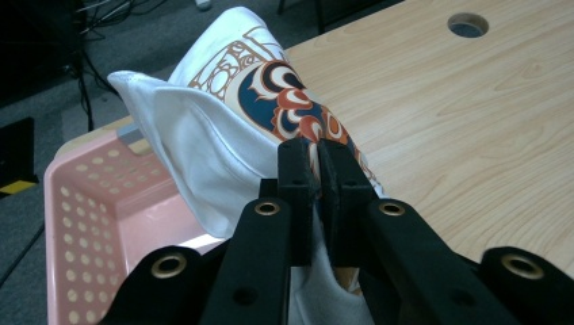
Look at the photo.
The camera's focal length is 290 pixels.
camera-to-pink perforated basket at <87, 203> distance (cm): 27
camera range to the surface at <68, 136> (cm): 118
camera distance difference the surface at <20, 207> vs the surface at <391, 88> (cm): 70
